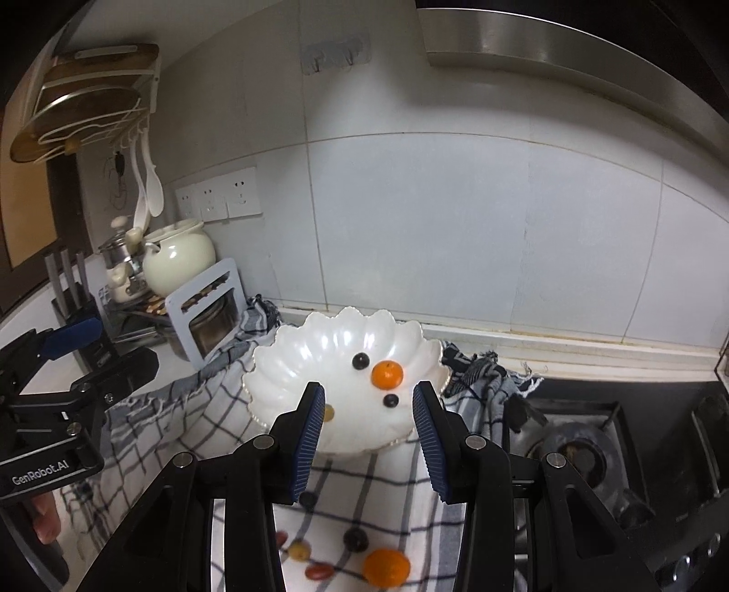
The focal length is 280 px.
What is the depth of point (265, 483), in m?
0.06
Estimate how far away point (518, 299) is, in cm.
41.3
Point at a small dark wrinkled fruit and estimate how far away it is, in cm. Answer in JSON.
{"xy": [355, 537], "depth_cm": 21.2}
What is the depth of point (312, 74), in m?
0.31
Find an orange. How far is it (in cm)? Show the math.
Pixel: (386, 377)
Opposite edges: (371, 375), (403, 375)
Apparent size = 403 - 371 = 32 px
Physical size ≈ 4.7 cm
Depth = focal length * physical size / apparent size = 280 * 4.7 / 32 = 41.1 cm
